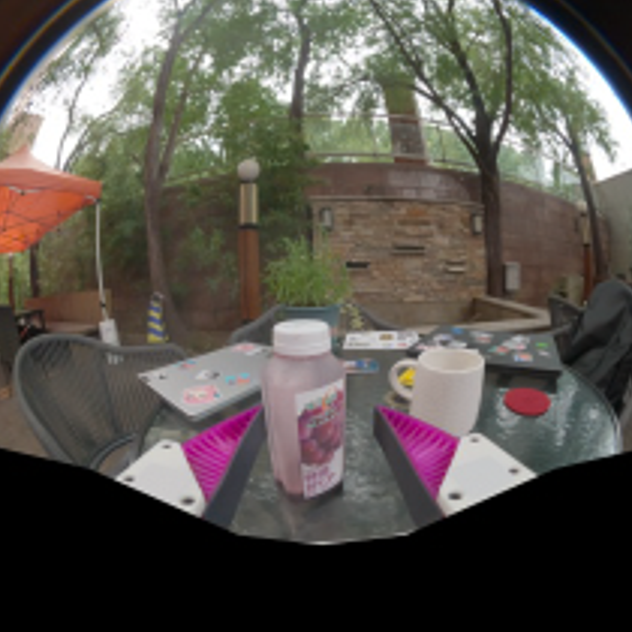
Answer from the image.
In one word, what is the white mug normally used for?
Drinking
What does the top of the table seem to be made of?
Dark, shiny glass
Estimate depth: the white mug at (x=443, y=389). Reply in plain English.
The white mug at (x=443, y=389) is at a depth of 267 mm.
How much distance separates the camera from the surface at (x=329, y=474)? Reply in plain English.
The camera sees the surface at (x=329, y=474) at a depth of 203 mm.
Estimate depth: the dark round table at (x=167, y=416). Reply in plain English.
The camera's distance to the dark round table at (x=167, y=416) comes out to 342 mm.
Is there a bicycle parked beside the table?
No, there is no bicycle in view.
